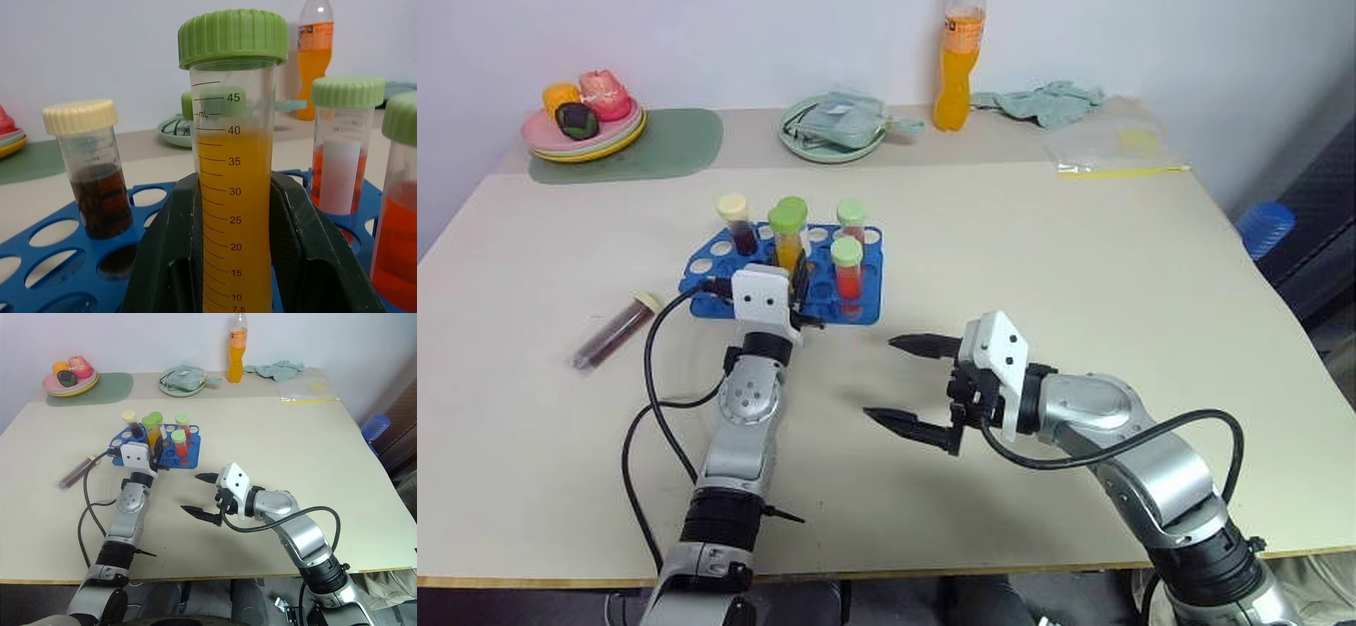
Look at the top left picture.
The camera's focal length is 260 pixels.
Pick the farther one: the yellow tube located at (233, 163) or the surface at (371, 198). The surface at (371, 198) is further.
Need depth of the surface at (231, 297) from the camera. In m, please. The surface at (231, 297) sits about 0.092 meters away.
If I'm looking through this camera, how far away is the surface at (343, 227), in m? 0.145 meters, roughly.
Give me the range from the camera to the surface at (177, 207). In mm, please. Roughly 73 millimeters from the viewpoint.
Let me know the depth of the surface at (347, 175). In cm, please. Roughly 14.5 centimeters.
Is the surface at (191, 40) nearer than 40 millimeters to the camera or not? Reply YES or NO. NO
